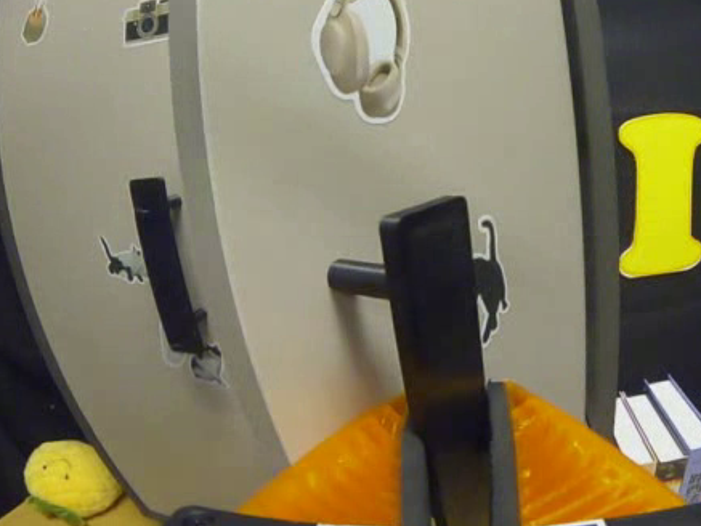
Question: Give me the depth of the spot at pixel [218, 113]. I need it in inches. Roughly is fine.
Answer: The camera is separated from the spot at pixel [218, 113] by 4 inches.

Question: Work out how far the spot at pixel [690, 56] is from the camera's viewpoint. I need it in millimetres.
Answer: The camera is separated from the spot at pixel [690, 56] by 578 millimetres.

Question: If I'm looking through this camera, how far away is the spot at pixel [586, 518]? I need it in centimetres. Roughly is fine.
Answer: The distance from the camera to the spot at pixel [586, 518] is 8 centimetres.

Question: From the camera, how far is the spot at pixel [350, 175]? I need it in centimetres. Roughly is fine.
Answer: Seen from the camera, the spot at pixel [350, 175] lies at a depth of 13 centimetres.

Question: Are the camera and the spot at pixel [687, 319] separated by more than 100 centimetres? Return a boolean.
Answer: False

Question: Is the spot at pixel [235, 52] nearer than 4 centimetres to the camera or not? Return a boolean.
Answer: False

